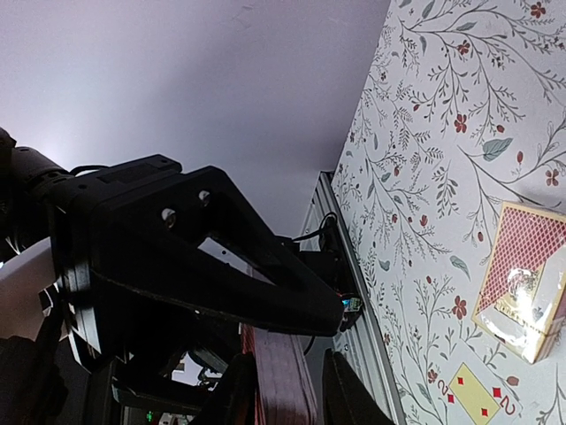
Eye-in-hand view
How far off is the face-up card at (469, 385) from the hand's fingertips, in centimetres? 20.0 centimetres, roughly.
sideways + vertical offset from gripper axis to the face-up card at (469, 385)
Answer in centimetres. Move 15.1 centimetres to the right and 12.3 centimetres down.
